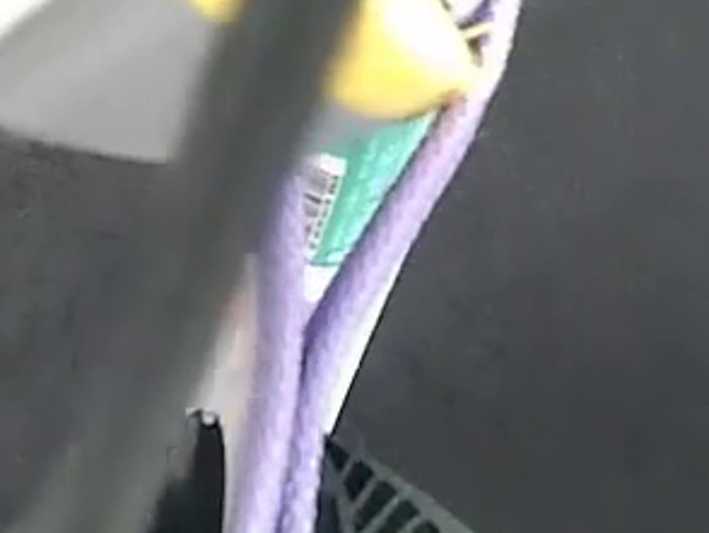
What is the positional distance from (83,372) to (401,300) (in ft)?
0.324

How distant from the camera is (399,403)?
1.078ft

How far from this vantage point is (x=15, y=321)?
0.316 m

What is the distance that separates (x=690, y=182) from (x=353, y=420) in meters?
0.138

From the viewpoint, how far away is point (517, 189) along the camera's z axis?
1.154 ft

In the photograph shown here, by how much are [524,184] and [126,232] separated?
0.419 feet

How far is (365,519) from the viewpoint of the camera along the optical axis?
0.354 ft

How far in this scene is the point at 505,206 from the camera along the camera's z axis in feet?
1.148

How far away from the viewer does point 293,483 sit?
0.365ft

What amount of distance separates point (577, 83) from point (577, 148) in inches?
0.90

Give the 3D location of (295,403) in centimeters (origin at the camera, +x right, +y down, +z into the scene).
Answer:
(-0.6, 1.4, 11.3)

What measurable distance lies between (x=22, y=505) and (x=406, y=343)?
12.2 cm

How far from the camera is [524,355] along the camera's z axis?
0.339 meters

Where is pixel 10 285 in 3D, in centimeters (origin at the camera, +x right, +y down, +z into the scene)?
(-10.2, 0.6, 31.8)

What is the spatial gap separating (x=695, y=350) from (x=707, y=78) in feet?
0.308

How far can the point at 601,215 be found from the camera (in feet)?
1.163

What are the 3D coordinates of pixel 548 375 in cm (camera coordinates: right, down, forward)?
(6.0, 3.4, 33.8)

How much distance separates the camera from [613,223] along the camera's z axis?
1.163 ft
